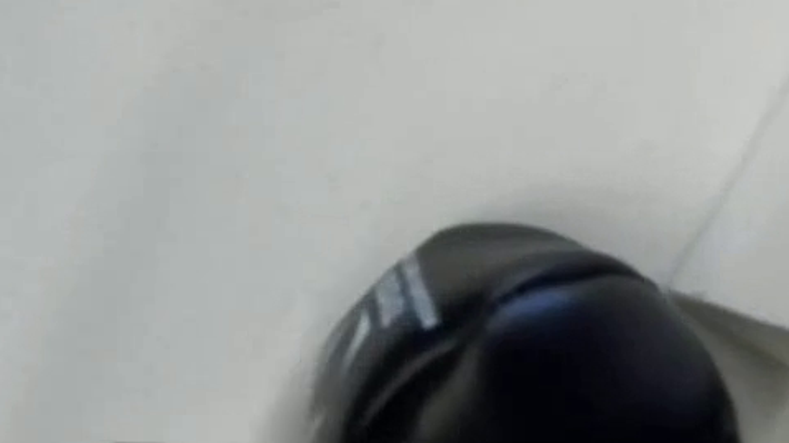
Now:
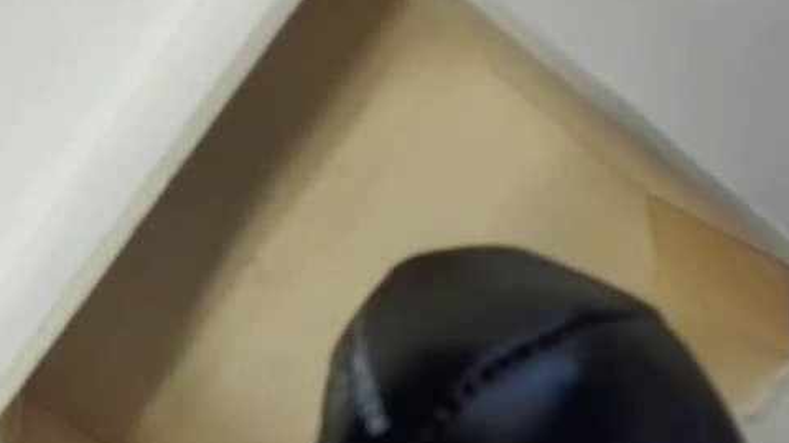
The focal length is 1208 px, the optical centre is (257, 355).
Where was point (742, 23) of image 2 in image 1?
out of view
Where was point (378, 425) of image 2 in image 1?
moved
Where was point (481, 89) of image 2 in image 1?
out of view
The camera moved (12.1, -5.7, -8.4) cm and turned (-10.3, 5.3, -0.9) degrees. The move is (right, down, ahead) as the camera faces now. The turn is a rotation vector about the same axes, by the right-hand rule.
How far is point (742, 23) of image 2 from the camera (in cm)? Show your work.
In image 1: out of view, so can't triangulate
Depth: about 28.2 cm
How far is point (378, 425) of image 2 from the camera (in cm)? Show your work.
In image 1: it moved, so can't triangulate
Depth: about 12.6 cm
